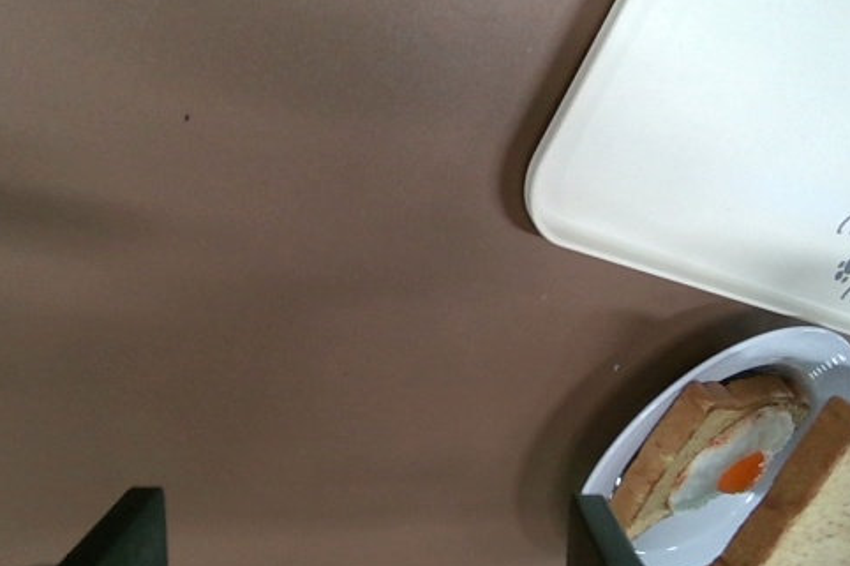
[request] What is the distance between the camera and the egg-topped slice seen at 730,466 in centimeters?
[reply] About 39.8 cm.
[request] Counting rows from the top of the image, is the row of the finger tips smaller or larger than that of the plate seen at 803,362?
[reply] Larger.
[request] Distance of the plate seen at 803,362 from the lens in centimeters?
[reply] About 40.9 cm.
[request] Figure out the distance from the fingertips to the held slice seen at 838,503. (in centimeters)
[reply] About 31.4 cm.
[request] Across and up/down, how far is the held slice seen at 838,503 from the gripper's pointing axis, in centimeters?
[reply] 23.7 cm right, 7.8 cm down.
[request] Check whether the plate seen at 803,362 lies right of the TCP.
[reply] Yes.
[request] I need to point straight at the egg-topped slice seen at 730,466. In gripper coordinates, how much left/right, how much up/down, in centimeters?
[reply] 19.7 cm right, 7.2 cm down.
